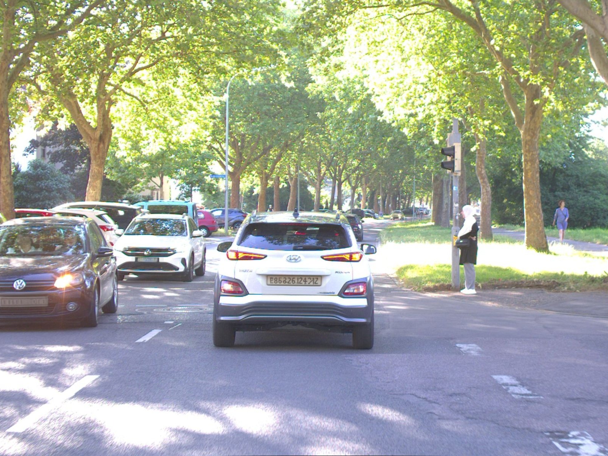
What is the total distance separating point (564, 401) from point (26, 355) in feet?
20.0

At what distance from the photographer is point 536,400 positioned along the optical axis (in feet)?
35.8

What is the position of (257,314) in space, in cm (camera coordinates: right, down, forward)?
(-49, 91, 1368)

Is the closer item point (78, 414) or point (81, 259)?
point (78, 414)

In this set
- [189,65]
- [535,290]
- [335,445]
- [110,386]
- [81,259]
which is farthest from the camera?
[189,65]

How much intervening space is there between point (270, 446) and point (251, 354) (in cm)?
556

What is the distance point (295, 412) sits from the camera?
10160 mm

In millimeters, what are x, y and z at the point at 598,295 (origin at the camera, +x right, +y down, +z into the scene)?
(5355, 1223, 23587)

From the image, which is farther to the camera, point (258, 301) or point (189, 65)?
point (189, 65)

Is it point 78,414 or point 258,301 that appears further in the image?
point 258,301

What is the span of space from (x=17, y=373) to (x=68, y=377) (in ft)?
2.11

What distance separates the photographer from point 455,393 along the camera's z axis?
36.9 ft

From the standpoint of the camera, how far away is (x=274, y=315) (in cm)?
1360

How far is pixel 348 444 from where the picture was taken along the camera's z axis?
877cm

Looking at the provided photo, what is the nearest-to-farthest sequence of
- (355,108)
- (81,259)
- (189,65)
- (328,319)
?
(328,319) < (81,259) < (189,65) < (355,108)

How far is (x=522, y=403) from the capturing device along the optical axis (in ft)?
35.0

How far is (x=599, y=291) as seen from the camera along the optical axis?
945 inches

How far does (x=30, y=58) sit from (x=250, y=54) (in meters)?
7.45

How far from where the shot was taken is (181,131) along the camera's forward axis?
5096cm

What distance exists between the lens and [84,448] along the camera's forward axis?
866 cm

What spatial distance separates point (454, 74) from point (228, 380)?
32.8 meters

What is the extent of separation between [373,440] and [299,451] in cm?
70

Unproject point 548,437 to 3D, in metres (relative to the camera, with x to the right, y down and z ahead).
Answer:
(1.73, 1.47, 9.16)
